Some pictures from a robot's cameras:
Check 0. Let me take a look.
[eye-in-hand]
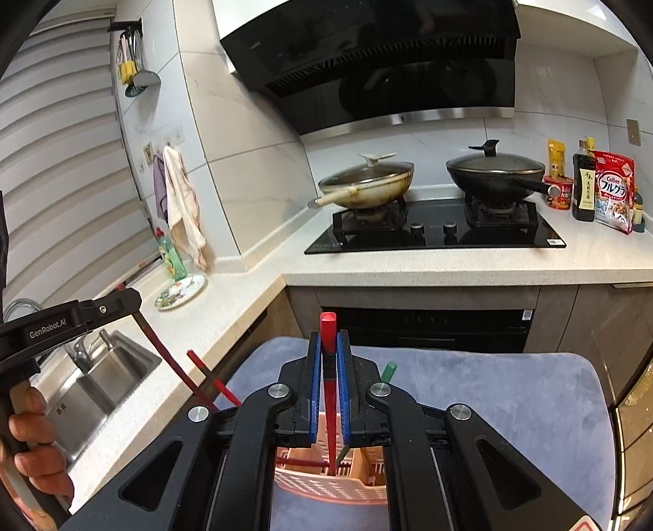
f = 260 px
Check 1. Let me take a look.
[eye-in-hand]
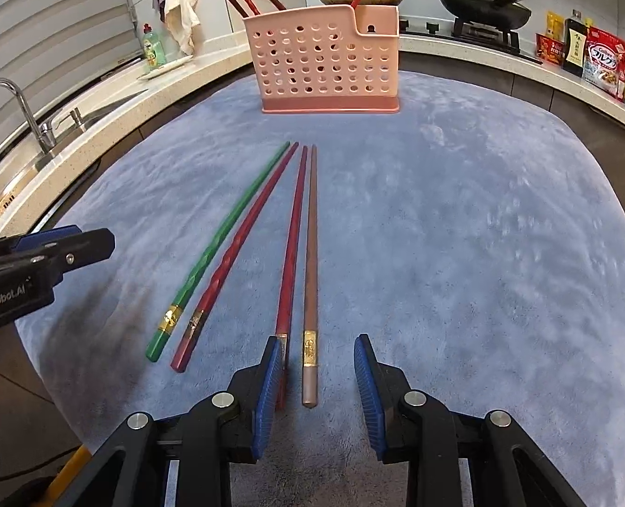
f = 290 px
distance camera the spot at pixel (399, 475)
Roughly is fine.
Around 4 in.
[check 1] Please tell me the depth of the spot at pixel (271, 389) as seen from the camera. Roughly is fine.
It's 4 in away.
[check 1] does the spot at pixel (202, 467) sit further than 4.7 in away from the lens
nope
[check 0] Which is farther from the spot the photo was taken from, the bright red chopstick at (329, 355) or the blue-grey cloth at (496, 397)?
The blue-grey cloth is more distant.
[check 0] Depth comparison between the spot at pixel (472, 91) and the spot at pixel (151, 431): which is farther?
My answer is the spot at pixel (472, 91).
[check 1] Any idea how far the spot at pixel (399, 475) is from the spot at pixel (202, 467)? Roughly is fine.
approx 4 in
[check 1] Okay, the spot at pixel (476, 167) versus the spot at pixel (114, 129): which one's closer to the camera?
The spot at pixel (476, 167), by the look of it.
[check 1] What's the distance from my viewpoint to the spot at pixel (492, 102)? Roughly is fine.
Close to 14 in.
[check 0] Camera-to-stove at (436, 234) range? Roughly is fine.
It's roughly 26 in from the lens.
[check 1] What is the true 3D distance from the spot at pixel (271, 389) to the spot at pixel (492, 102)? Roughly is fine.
That's roughly 20 in.
